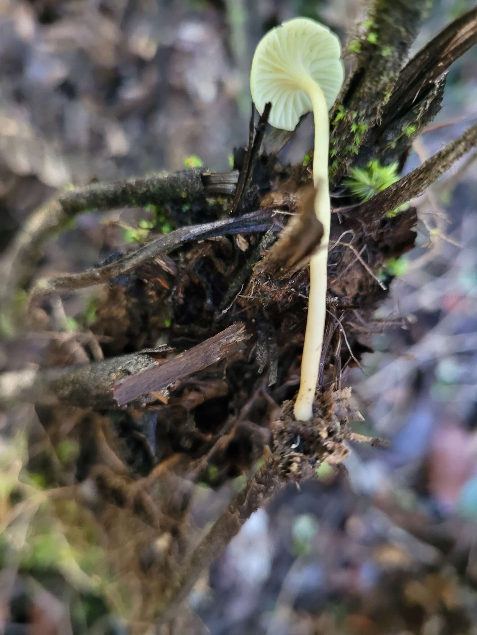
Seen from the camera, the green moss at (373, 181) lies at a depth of 6.7 centimetres.
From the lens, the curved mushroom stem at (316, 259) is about 6.1 centimetres away.
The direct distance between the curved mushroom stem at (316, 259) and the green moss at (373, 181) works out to 1.7 centimetres.
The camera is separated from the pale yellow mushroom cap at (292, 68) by 7.0 centimetres.
